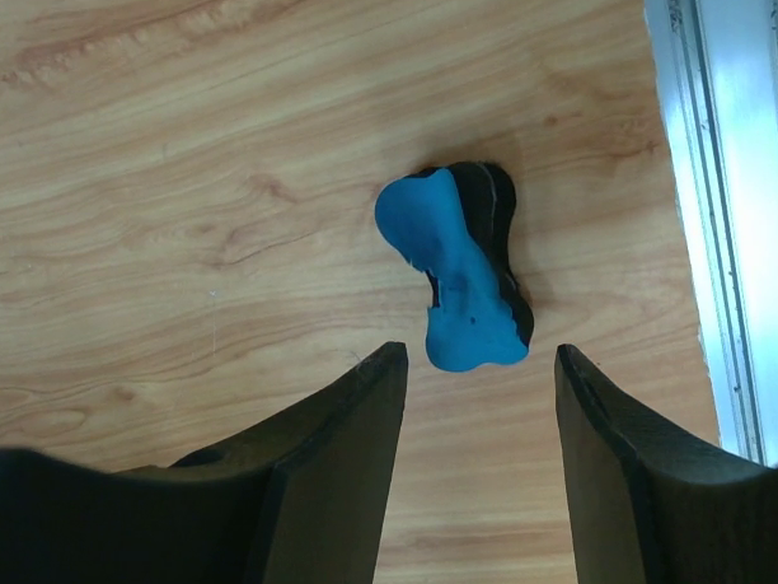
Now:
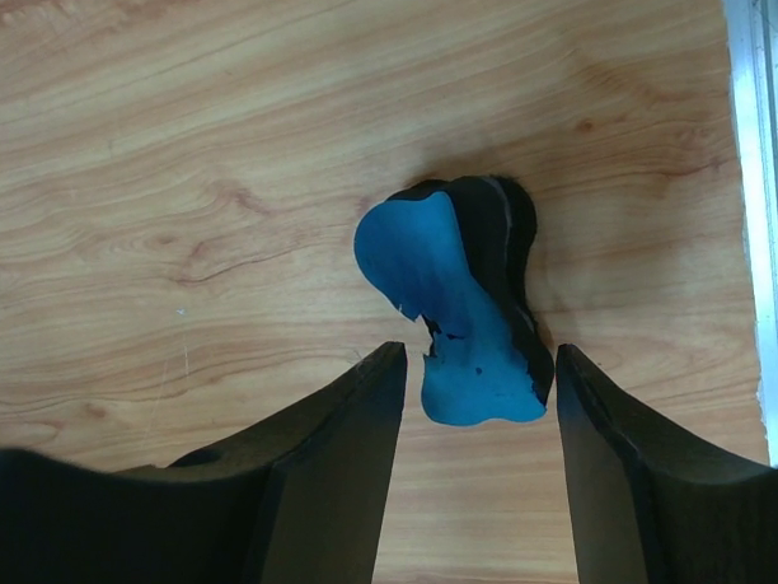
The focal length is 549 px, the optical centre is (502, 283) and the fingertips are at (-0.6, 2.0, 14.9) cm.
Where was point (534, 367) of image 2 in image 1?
[518, 314]
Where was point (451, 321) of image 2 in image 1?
[451, 277]
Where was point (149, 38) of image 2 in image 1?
[206, 61]
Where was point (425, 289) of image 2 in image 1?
[430, 250]
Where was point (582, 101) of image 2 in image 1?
[548, 101]
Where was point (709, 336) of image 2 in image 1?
[657, 288]
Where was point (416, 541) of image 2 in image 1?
[415, 501]
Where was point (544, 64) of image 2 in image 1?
[519, 74]
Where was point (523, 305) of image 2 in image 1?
[507, 269]
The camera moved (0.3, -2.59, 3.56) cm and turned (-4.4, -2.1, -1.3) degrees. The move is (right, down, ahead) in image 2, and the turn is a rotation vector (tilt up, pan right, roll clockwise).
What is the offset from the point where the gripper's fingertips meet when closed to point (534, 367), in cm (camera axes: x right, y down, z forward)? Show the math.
Same point in image 1: (518, 314)
Lens distortion: small
With the camera's turn undone = (518, 314) rotated by (4.4, 2.1, 1.3) degrees = (538, 272)
Parallax in y = 272 - 367 = -95 px
Pixels from centre = 272 - 283 = -11 px
Depth = (focal length * move down - pixels from centre * move ahead) / parallax = (549 * (-2.59) - (-11) * 3.56) / (-95) = (-1421.91 - (-39.16)) / (-95) = -1382.75 / (-95) = 14.6 cm
Right of the camera = (x - centre x) * depth / focal length = (534 - 502) * 14.6 / 549 = 0.9 cm
Down from the camera = (y - centre y) * depth / focal length = (367 - 283) * 14.6 / 549 = 2.2 cm
Offset = (right, down, depth) - fingertips = (0.9, 2.2, 14.6) - (-0.6, 2.0, 14.9) = (1.5, 0.2, -0.3) cm
Between the fingers? yes
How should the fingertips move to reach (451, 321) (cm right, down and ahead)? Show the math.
Same point in image 1: (451, 277)
Lens distortion: small
With the camera's turn undone = (451, 277) rotated by (4.4, 2.1, 1.3) degrees = (472, 234)
Parallax in y = 234 - 321 = -87 px
Pixels from centre = 234 - 283 = -49 px
Depth = (focal length * move down - pixels from centre * move ahead) / parallax = (549 * (-2.59) - (-49) * 3.56) / (-87) = (-1421.91 - (-174.44)) / (-87) = -1247.47 / (-87) = 14.3 cm
Right of the camera = (x - centre x) * depth / focal length = (451 - 502) * 14.3 / 549 = -1.3 cm
Down from the camera = (y - centre y) * depth / focal length = (321 - 283) * 14.3 / 549 = 1.0 cm
Offset = (right, down, depth) - fingertips = (-1.3, 1.0, 14.3) - (-0.6, 2.0, 14.9) = (-0.7, -1.0, -0.6) cm
Between the fingers? maybe
